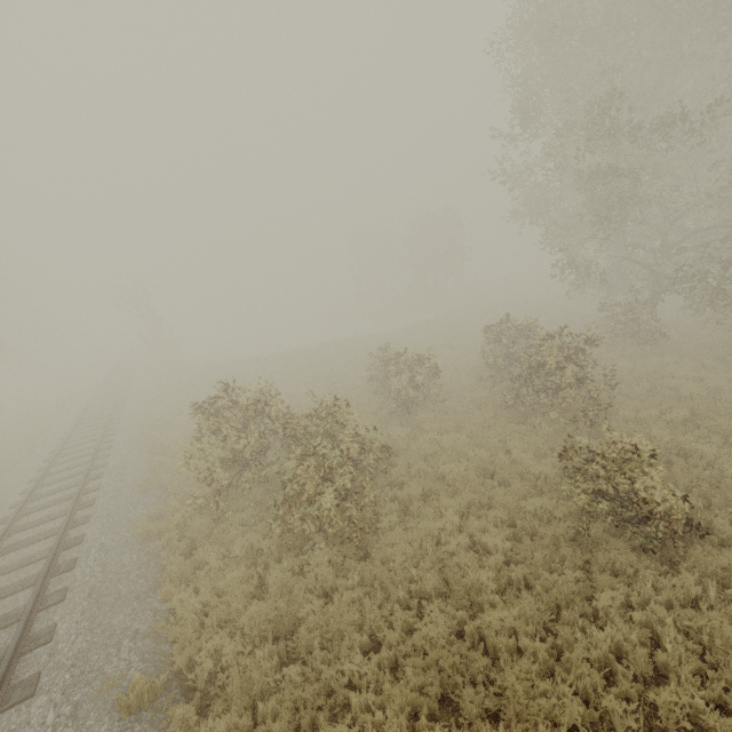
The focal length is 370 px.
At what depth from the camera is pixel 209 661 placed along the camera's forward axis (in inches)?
228

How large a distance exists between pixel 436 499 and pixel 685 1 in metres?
18.9

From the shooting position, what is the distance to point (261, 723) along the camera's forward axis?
5.11 metres

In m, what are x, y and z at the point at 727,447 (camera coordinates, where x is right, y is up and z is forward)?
(8.88, -2.01, 8.98)

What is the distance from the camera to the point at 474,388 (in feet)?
51.8

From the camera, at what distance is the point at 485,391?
1455cm

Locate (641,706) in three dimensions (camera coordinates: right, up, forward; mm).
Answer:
(3247, -4017, 4320)

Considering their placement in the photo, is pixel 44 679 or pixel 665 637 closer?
pixel 665 637

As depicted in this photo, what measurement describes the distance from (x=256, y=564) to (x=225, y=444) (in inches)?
120

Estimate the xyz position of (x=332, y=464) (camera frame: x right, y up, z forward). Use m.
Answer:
(-0.72, -2.11, 7.82)

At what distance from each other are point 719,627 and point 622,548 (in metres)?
1.40

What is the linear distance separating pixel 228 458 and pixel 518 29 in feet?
67.4

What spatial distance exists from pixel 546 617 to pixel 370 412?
9.98 m

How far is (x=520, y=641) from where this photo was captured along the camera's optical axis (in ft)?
18.1

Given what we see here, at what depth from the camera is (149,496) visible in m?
11.2

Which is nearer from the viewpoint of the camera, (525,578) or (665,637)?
(665,637)

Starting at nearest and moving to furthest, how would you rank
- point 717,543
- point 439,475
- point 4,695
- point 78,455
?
1. point 4,695
2. point 717,543
3. point 439,475
4. point 78,455

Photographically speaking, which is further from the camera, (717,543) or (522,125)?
(522,125)

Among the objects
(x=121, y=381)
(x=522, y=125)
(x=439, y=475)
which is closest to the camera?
(x=439, y=475)

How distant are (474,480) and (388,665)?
445 centimetres

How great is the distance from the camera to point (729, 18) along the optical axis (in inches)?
498

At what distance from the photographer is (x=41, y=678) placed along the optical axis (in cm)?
573
